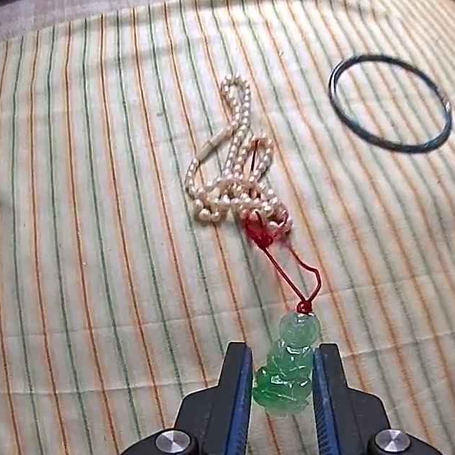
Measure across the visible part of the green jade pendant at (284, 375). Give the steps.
True size ≈ 3.0 cm
Edges: (279, 414), (294, 312)
Size in the image = sqrt((294 - 279)^2 + (414 - 312)^2) = 103 px
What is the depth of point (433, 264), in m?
0.185
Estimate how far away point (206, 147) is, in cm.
19.2
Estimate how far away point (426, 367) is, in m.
0.165
